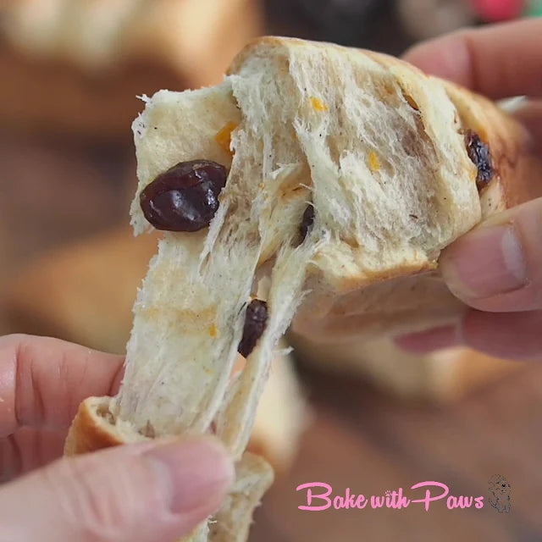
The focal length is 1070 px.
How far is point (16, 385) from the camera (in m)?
0.269
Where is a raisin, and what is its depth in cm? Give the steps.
Location: (184, 196)
Endpoints: (146, 218), (226, 170)
Size in the image = √((226 - 146)² + (218 - 170)²) = 93 px
True size ≈ 1.8 cm
Distance from the camera = focal length × true size / size in the image = 1070 × 1.8 / 93 = 20.7 cm
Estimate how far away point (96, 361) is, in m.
0.267
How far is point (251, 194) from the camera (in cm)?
21.1
